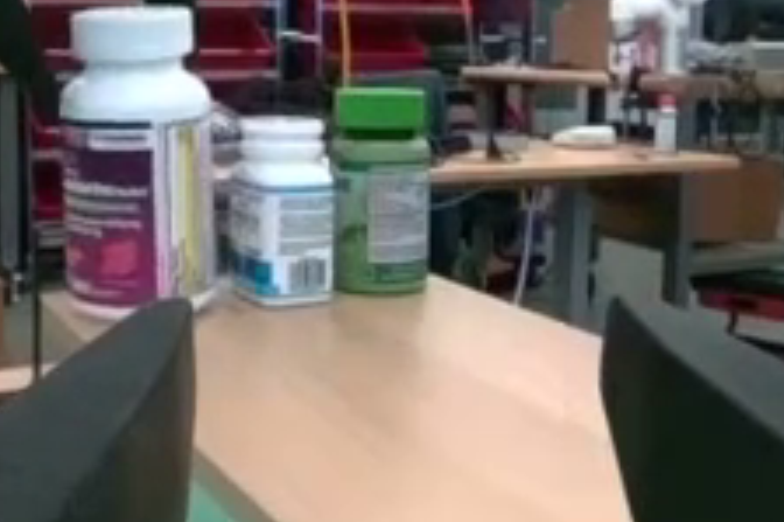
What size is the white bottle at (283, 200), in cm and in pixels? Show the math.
Actual size ≈ 8.3 cm
Edges: (283, 120), (283, 303)
Size in pixels = 303 - 120 = 183 px
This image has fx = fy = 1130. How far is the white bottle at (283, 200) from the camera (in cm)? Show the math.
Depth = focal length · actual size / size in pixels = 1130 · 8.3 / 183 = 51.3 cm
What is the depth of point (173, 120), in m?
0.47
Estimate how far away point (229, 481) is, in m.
0.32
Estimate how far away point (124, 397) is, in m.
0.08
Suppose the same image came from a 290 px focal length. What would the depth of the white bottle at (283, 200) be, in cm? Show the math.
Depth = focal length · actual size / size in pixels = 290 · 8.3 / 183 = 13.2 cm
